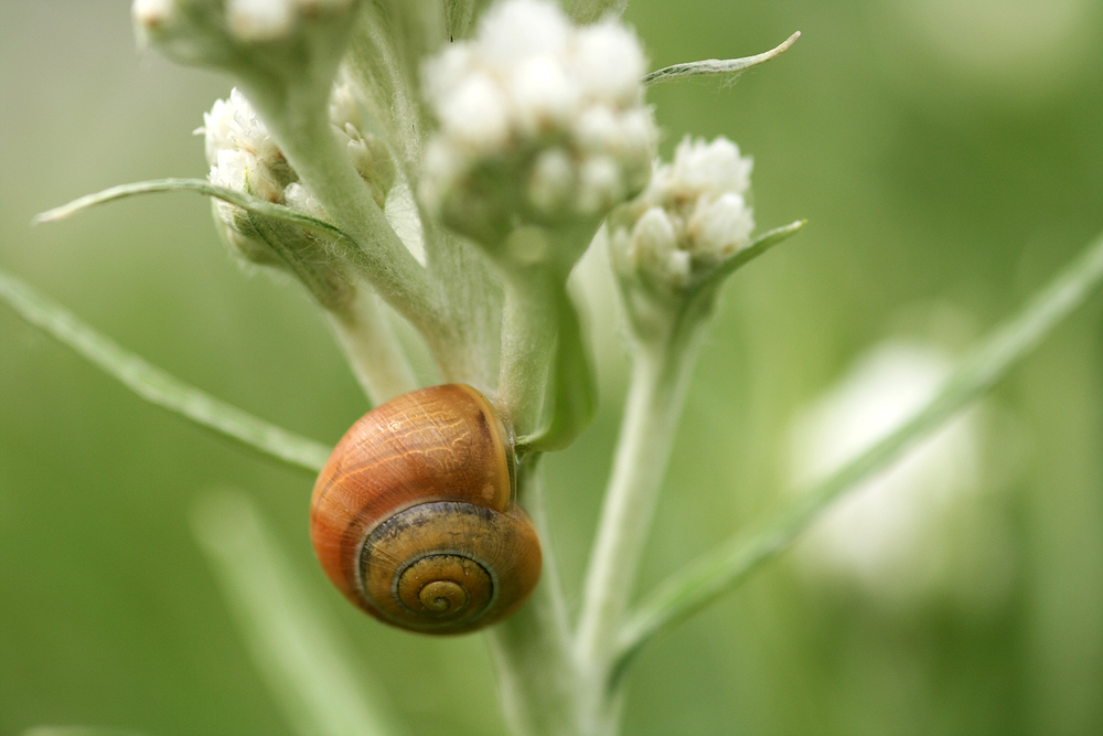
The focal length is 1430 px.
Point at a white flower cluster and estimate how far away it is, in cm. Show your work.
Location: (274, 171)
Opposite edges: (210, 173), (384, 149)
Size in the image = √((384 − 210)² + (173 − 149)²) = 176 px
Physical size ≈ 1.3 cm
Distance from the camera = focal length × physical size ÷ size in the image = 1430 × 1.3 ÷ 176 = 10.6 cm
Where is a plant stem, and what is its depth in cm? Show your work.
Location: (629, 500)
Opposite edges: (592, 685), (665, 344)
Size in the image = √((665 − 592)² + (685 − 344)²) = 349 px
Physical size ≈ 3.1 cm
Distance from the camera = focal length × physical size ÷ size in the image = 1430 × 3.1 ÷ 349 = 12.7 cm
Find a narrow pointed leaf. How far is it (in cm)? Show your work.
Location: (190, 188)
Opposite edges: (35, 216), (340, 230)
Size in the image = √((340 − 35)² + (230 − 216)²) = 305 px
Physical size ≈ 2.1 cm
Distance from the camera = focal length × physical size ÷ size in the image = 1430 × 2.1 ÷ 305 = 9.8 cm
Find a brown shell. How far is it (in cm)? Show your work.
Location: (427, 514)
Opposite edges: (398, 397), (453, 631)
Size in the image = √((453 − 398)² + (631 − 397)²) = 240 px
Physical size ≈ 1.8 cm
Distance from the camera = focal length × physical size ÷ size in the image = 1430 × 1.8 ÷ 240 = 10.7 cm
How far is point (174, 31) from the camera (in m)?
0.090
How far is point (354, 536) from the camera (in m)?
0.106
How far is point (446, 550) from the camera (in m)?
0.106
